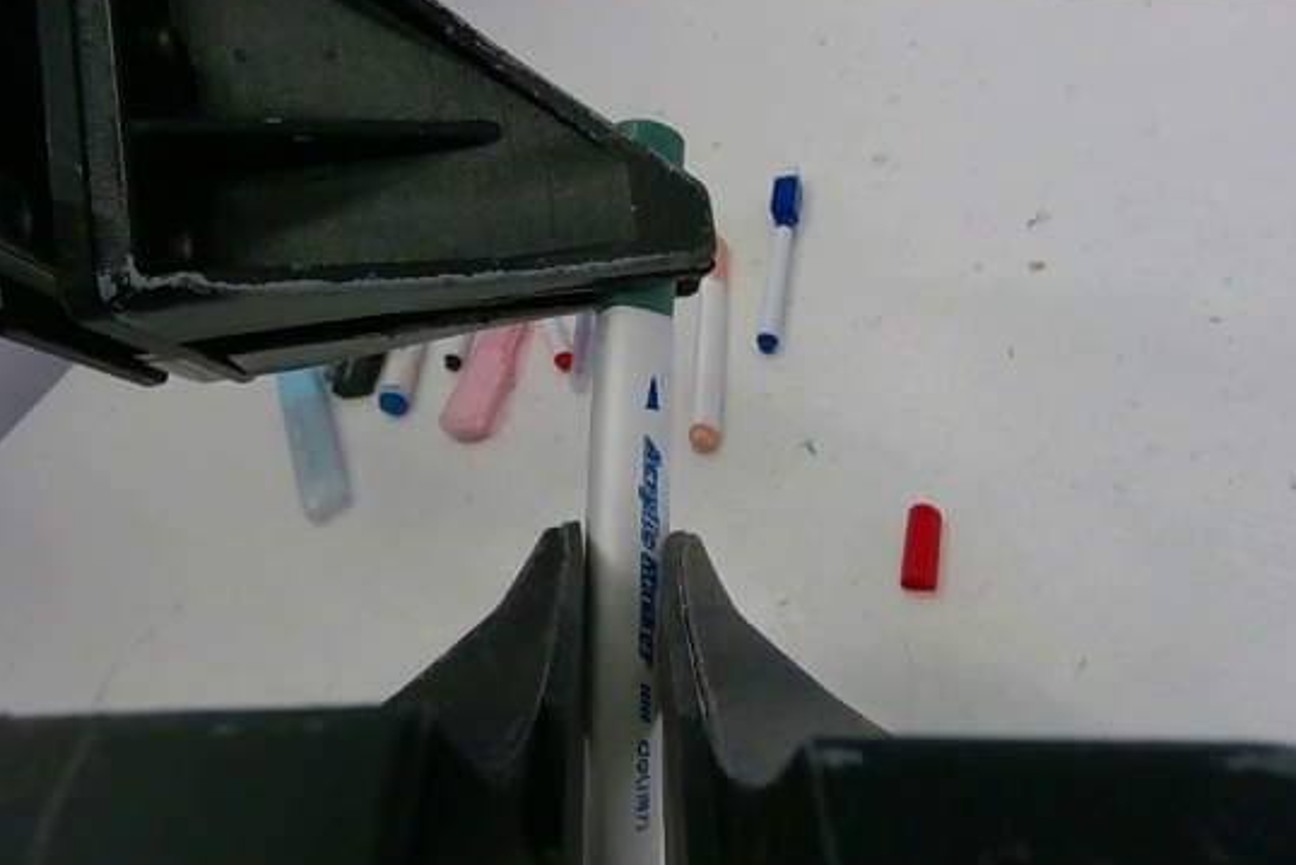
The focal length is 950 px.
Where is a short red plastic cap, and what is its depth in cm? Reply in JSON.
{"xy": [926, 524], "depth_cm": 34.4}
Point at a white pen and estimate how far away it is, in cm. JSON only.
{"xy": [786, 189], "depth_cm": 46.8}
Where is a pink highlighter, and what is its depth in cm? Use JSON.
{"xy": [485, 381], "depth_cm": 47.0}
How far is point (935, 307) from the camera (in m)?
0.41
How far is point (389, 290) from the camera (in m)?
0.13
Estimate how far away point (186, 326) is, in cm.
12.5
